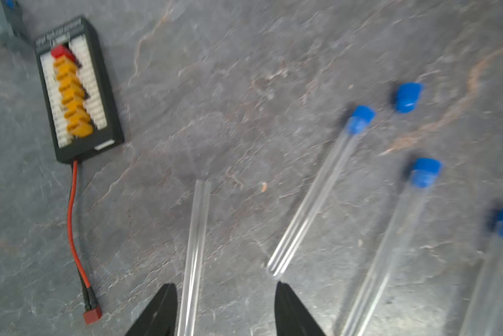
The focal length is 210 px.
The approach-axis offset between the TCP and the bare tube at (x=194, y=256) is 8.3 centimeters.
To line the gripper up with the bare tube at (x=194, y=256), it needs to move 2.8 centimeters to the left.
